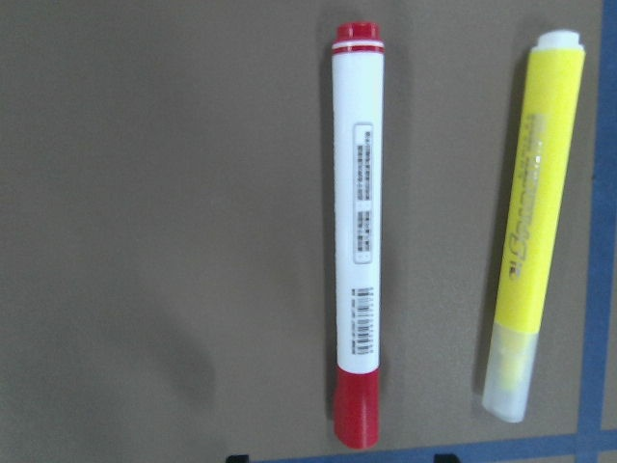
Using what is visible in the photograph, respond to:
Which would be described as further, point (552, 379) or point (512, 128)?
point (552, 379)

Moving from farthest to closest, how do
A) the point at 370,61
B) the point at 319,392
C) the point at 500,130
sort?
the point at 319,392
the point at 500,130
the point at 370,61

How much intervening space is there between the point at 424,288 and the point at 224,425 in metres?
0.094

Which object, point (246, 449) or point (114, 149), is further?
point (246, 449)

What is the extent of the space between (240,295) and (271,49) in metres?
0.084

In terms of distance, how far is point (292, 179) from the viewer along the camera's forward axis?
152 mm

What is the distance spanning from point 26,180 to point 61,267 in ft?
0.104

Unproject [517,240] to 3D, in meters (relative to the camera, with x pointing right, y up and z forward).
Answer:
(0.071, -0.002, 0.151)

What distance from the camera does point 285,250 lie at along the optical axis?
0.158m

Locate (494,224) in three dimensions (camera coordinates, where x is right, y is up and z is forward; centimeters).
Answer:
(6.6, 0.3, 15.8)

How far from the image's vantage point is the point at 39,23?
0.138 metres

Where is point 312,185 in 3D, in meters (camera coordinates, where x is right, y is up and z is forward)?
(0.001, 0.016, 0.153)

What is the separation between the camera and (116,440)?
0.175m

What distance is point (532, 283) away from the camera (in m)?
0.151

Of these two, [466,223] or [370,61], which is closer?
[370,61]

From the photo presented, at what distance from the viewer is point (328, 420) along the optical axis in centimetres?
17.6

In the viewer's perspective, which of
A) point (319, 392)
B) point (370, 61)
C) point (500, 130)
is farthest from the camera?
point (319, 392)

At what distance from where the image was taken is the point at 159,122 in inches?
5.76

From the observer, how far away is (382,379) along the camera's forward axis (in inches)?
6.78

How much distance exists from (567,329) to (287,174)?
0.121 m

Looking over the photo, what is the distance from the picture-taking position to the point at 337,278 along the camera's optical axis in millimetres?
150

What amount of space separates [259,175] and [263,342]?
6.2cm

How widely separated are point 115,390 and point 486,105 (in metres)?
0.168
